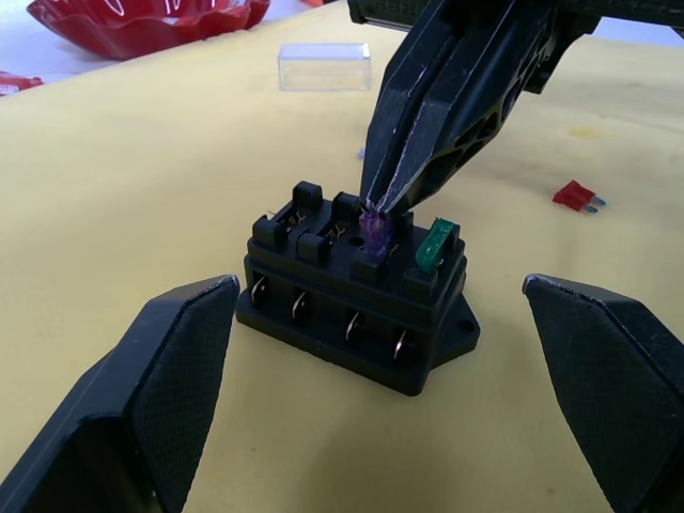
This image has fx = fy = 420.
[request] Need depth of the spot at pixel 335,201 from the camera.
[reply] About 13.6 cm
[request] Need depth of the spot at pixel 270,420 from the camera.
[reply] About 11.3 cm
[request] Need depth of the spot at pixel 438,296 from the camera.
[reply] About 11.6 cm
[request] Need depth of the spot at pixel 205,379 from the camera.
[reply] About 7.9 cm
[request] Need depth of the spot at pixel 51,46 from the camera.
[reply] About 42.7 cm
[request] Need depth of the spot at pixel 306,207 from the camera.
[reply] About 14.3 cm
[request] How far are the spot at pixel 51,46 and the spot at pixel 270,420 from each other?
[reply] About 48.7 cm
